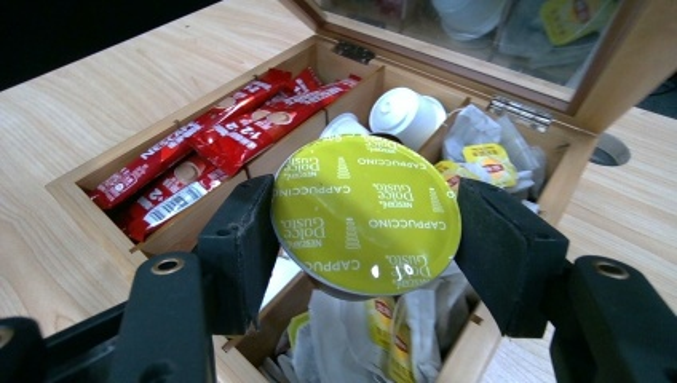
**How far is the yellow-green cappuccino capsule near x=364, y=213 from where the picture was taken? Measure in mm. Format: JSON**
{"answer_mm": 82}

**Tell me the distance from the camera to the spot at x=246, y=16. Measure in mm. Format: JSON**
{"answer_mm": 496}

**What's the camera depth reading for the spot at x=487, y=355? Measure in mm. Format: JSON**
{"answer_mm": 129}

